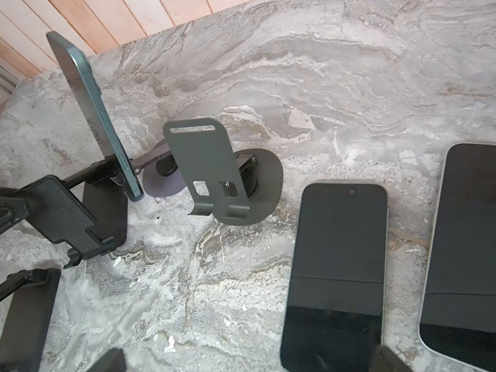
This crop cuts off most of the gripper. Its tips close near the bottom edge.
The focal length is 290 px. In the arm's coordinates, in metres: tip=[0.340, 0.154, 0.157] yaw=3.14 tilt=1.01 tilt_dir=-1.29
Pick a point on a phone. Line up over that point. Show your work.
Phone: at (333, 323)
Going straight down, the gripper lands at: (321, 360)
Offset right in the image ≈ 0.012 m
Offset up in the image ≈ 0.022 m
Image right, in the arm's axes = (cos(yaw), sin(yaw)) = (cos(3.14), sin(3.14)) = (-1.000, 0.002)
Image up, in the arm's axes = (-sin(yaw), cos(yaw)) = (-0.002, -1.000)
Move = offset right × image right + offset up × image up = 0.012 × (-1.000, 0.002) + 0.022 × (-0.002, -1.000) = (-0.012, -0.022) m
Goal = tip + move = (0.340, 0.154) + (-0.012, -0.022) = (0.328, 0.132) m
Distance to move = √((-0.012)² + (-0.022)²) = 0.025 m
Lined up before the move (within 0.02 m)? 0.025 ≥ 0.02, so no
